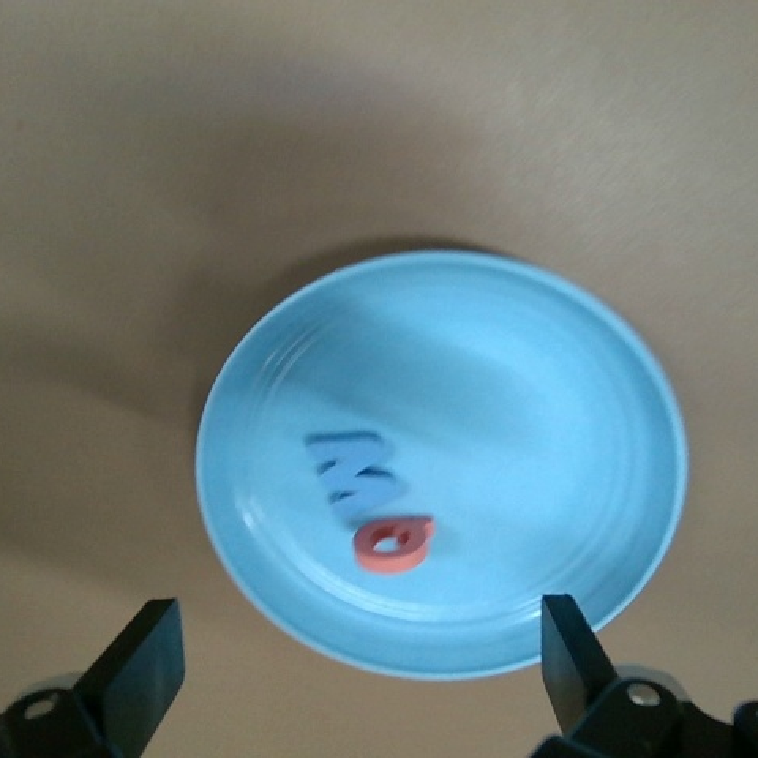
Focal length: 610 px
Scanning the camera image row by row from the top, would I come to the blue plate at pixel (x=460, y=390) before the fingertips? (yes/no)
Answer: Yes.
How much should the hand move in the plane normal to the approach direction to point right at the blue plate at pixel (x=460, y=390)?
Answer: 35 mm right, then 45 mm up.
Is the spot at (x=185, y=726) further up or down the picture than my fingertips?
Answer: Down.
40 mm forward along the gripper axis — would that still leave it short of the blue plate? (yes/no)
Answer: Yes.
